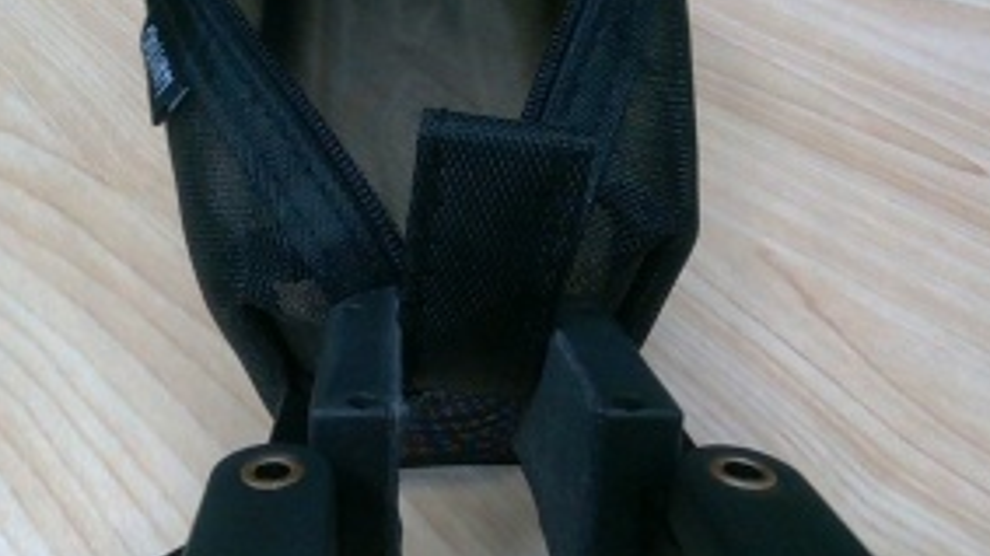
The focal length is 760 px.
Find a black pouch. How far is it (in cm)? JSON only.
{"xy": [477, 78], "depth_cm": 21.5}
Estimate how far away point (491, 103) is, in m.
0.208
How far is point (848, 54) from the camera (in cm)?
21.1
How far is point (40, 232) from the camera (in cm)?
19.3
